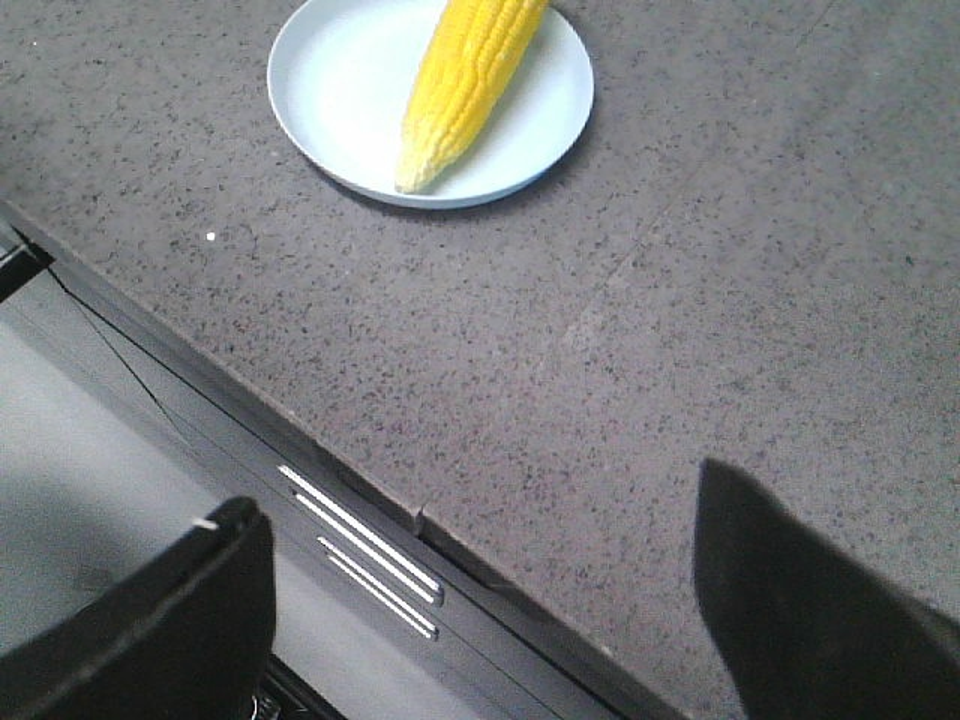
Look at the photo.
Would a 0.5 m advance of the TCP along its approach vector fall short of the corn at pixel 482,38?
No.
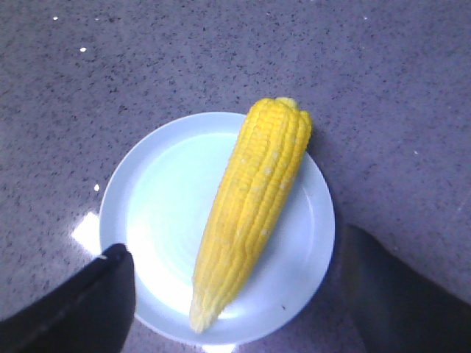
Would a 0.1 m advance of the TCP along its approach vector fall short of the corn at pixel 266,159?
Yes.
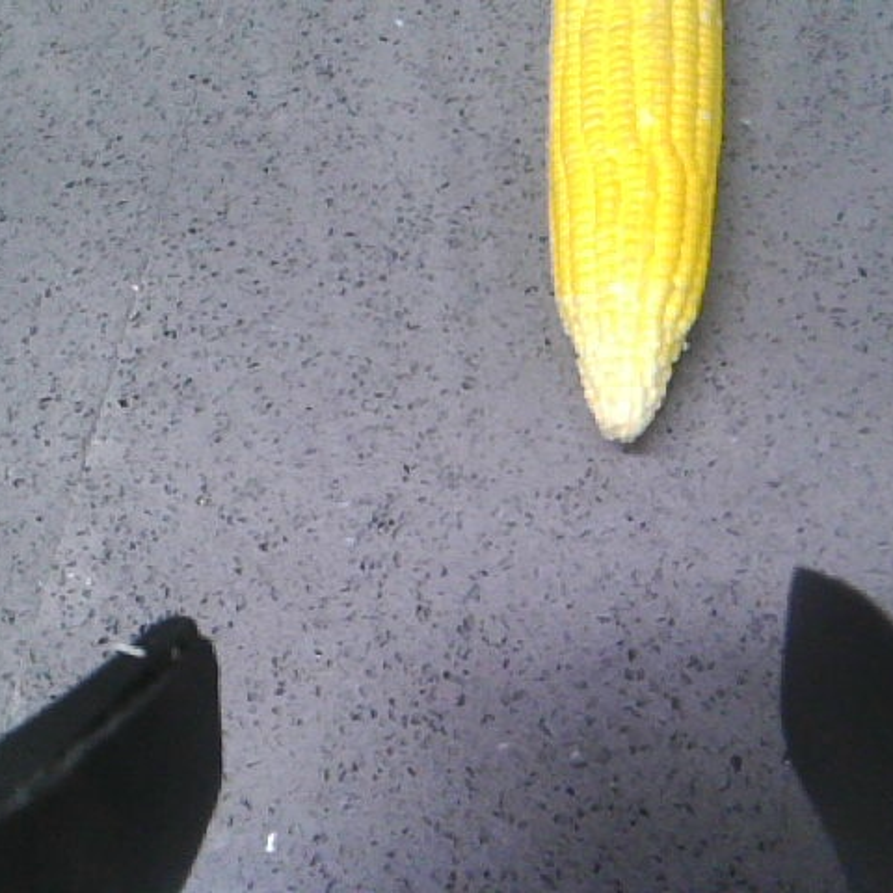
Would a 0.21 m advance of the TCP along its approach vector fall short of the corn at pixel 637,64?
No.
